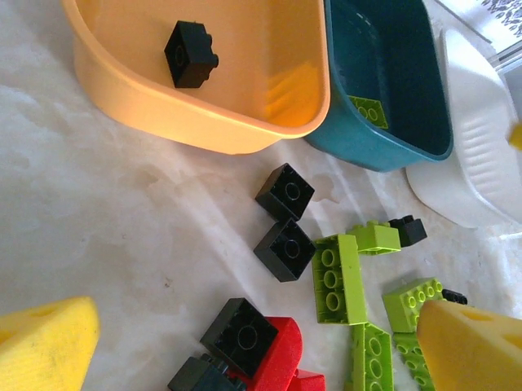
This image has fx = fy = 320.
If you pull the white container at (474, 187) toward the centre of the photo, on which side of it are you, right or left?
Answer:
Left
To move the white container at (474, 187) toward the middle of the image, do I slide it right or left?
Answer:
Left
